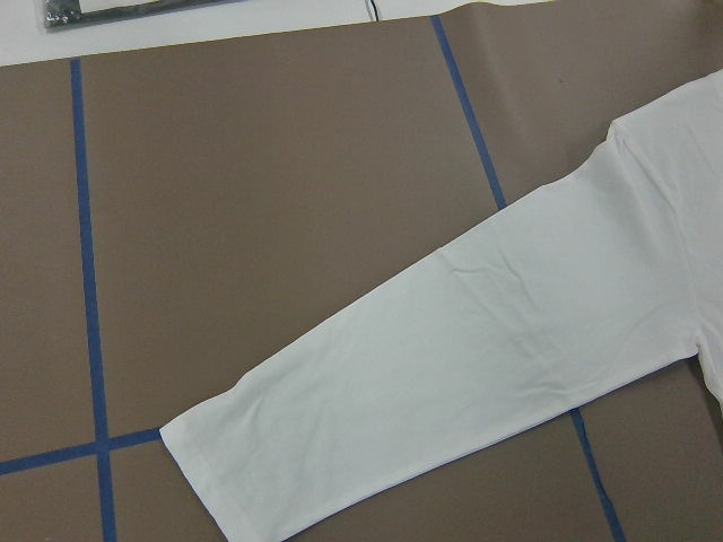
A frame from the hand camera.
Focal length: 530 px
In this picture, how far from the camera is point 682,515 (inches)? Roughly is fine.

18 in.

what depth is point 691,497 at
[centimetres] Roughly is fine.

45 cm.

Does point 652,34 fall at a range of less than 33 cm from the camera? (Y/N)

N.

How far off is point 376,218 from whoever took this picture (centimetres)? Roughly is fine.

52 cm.

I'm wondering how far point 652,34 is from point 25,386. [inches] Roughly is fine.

30 in.

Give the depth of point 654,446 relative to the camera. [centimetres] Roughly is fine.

47 cm.

